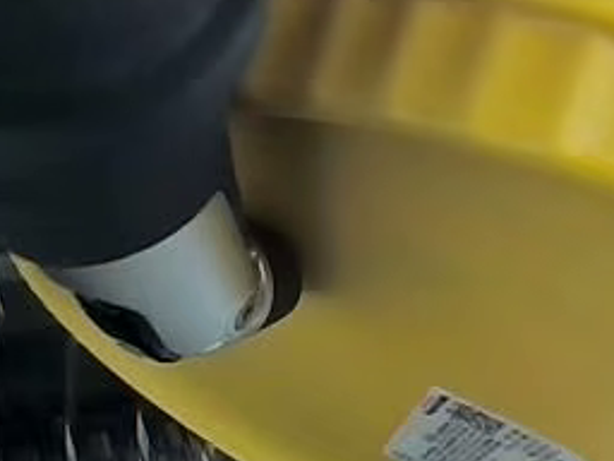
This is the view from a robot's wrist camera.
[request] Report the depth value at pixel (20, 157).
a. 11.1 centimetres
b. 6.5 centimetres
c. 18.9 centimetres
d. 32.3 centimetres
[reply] b. 6.5 centimetres
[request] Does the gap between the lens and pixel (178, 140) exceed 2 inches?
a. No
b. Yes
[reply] b. Yes
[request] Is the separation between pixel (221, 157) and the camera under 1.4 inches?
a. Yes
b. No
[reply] b. No
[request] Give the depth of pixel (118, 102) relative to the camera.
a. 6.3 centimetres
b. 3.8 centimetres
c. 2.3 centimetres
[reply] a. 6.3 centimetres
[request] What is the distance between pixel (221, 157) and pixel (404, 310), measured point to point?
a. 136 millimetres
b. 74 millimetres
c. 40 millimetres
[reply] b. 74 millimetres
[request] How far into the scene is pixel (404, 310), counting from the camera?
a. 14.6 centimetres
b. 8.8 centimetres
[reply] a. 14.6 centimetres
